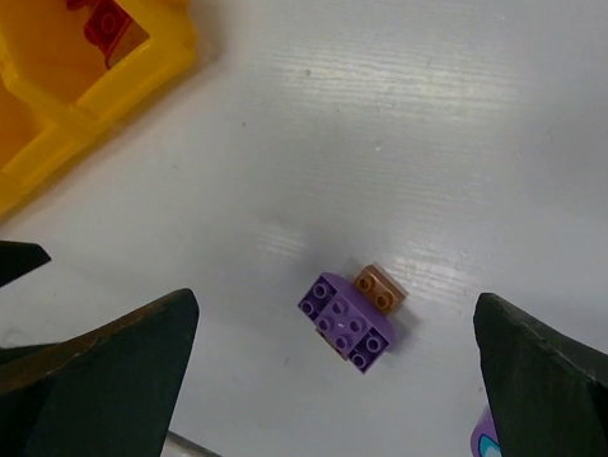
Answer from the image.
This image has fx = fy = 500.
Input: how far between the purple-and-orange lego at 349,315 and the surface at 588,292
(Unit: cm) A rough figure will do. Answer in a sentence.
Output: Taking depth into account, the purple-and-orange lego at 349,315 and the surface at 588,292 are 14 centimetres apart.
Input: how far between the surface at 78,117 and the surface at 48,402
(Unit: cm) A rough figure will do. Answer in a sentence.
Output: Taking depth into account, the surface at 78,117 and the surface at 48,402 are 36 centimetres apart.
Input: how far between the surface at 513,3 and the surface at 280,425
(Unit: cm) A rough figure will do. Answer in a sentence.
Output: Taking depth into account, the surface at 513,3 and the surface at 280,425 are 34 centimetres apart.
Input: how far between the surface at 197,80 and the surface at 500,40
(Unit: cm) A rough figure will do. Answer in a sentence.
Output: Taking depth into account, the surface at 197,80 and the surface at 500,40 are 22 centimetres apart.
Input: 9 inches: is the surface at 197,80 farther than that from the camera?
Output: yep
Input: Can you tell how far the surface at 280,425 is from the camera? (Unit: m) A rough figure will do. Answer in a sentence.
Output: The surface at 280,425 sits 0.39 metres from the camera.
